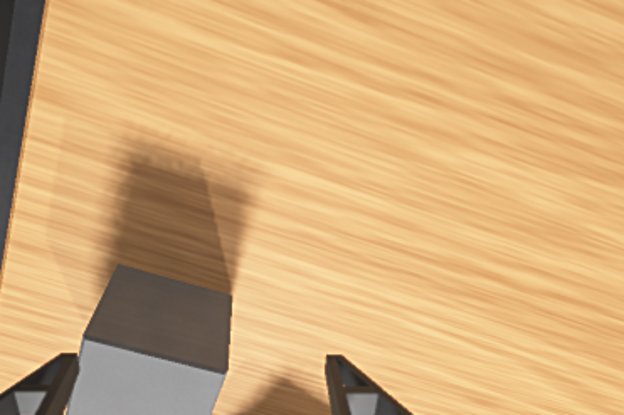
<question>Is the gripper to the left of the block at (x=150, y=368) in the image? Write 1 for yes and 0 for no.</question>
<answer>0</answer>
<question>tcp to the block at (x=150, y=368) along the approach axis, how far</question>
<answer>0.033 m</answer>
